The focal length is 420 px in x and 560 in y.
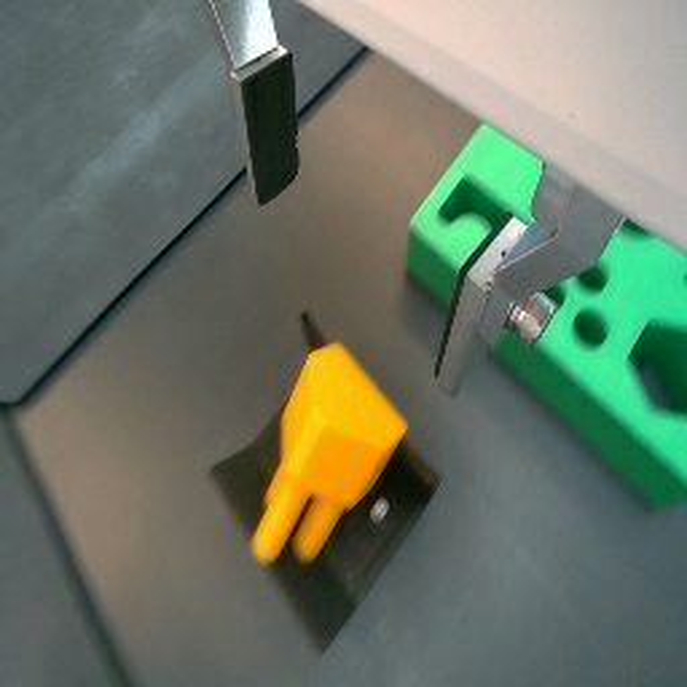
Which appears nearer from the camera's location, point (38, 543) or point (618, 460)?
point (618, 460)

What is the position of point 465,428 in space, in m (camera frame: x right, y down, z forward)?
(0.100, 0.049, 0.322)

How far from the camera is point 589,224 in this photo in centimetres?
8.6

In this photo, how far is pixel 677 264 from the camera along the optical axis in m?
0.289

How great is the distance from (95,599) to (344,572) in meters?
0.191

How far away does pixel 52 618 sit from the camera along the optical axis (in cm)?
29.4

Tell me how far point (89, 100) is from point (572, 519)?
0.458 meters

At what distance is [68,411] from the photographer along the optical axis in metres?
0.363

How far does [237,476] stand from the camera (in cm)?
30.4

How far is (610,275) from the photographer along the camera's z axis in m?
0.292

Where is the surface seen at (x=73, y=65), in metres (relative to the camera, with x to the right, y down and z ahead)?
(-0.220, -0.175, 0.348)

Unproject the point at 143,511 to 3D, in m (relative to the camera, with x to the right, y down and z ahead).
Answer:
(-0.153, 0.100, 0.330)

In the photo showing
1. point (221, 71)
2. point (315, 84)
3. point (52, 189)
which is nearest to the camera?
point (52, 189)

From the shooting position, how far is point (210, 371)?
35.9 centimetres

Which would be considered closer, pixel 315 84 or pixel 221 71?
pixel 221 71

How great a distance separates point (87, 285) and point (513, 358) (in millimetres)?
365

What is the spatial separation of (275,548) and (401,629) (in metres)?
0.099

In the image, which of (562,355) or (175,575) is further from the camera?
(175,575)

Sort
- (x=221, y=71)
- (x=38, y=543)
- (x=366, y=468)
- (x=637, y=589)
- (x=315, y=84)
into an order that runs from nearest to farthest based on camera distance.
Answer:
(x=366, y=468) → (x=637, y=589) → (x=38, y=543) → (x=221, y=71) → (x=315, y=84)

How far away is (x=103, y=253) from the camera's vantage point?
374mm

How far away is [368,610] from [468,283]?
236 millimetres

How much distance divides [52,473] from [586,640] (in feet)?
1.360

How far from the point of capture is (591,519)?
0.294 m
